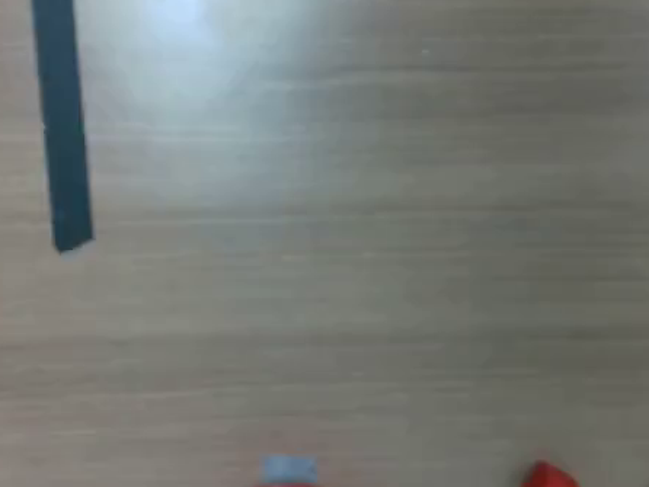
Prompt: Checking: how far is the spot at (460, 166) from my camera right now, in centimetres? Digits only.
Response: 52.4

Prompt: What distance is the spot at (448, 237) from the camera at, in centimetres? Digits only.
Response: 53.2

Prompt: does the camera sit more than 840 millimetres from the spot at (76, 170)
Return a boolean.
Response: False

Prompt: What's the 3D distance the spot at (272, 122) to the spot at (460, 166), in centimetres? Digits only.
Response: 11.3

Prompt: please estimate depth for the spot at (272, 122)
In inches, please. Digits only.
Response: 20.5

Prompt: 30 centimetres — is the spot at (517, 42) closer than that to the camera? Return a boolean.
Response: False

